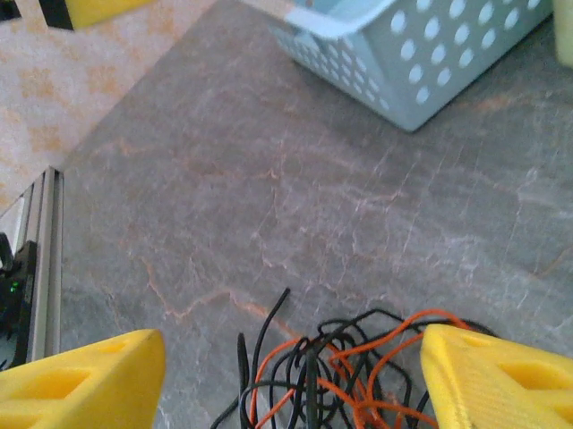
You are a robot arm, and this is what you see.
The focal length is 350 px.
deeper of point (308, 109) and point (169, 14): point (169, 14)
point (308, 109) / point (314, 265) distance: 0.139 metres
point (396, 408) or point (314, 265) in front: point (396, 408)
